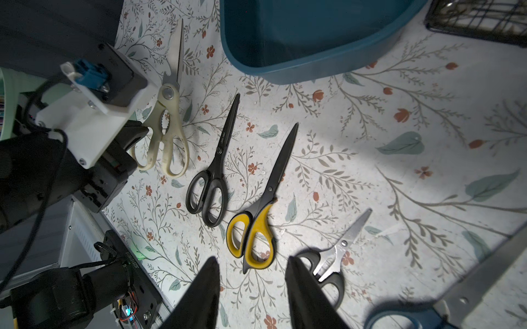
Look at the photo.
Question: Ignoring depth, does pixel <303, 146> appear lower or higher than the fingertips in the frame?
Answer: Higher.

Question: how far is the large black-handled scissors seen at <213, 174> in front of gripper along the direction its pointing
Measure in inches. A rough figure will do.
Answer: 6 inches.

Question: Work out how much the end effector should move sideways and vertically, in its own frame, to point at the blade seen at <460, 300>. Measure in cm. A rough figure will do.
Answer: Right 16 centimetres, down 7 centimetres.

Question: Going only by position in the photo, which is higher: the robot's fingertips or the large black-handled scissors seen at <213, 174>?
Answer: The large black-handled scissors seen at <213, 174>.

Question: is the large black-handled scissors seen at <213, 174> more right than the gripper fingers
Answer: No.

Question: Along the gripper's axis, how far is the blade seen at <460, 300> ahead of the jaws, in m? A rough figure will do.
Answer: 0.02 metres.

